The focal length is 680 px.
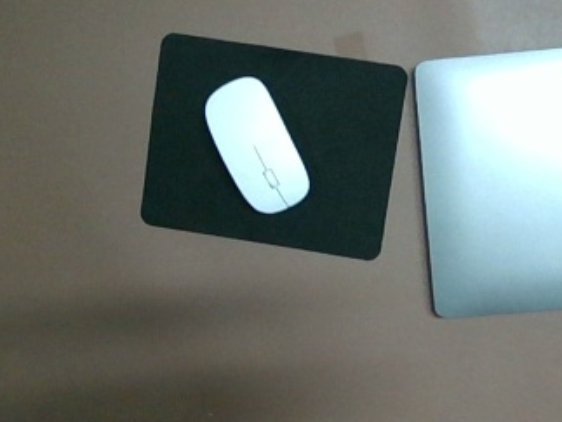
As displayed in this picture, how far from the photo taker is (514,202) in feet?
1.726

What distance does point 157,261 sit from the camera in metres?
0.593

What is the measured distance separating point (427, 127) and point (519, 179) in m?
0.086

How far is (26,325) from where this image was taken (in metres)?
0.621

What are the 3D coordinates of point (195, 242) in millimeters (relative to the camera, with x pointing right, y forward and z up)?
(-70, 586, -27)

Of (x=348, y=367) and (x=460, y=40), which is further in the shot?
(x=348, y=367)

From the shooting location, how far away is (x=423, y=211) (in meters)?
0.546

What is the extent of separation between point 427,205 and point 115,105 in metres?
0.273

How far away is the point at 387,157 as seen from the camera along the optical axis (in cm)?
54.8

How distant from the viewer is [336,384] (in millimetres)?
571

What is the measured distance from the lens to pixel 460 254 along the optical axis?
0.538 meters

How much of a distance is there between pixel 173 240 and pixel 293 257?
103mm

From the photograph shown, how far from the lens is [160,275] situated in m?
0.594

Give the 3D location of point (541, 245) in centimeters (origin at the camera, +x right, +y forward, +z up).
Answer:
(21.2, 52.4, -2.8)

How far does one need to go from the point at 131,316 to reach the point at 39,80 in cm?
21.4

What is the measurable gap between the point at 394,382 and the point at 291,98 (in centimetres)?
25.3

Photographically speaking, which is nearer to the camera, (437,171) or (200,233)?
(437,171)

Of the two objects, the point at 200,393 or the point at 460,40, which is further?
the point at 200,393

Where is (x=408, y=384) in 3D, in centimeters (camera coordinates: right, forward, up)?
(10.8, 55.8, -14.8)

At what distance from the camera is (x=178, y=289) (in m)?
0.592

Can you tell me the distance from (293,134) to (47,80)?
0.213 m
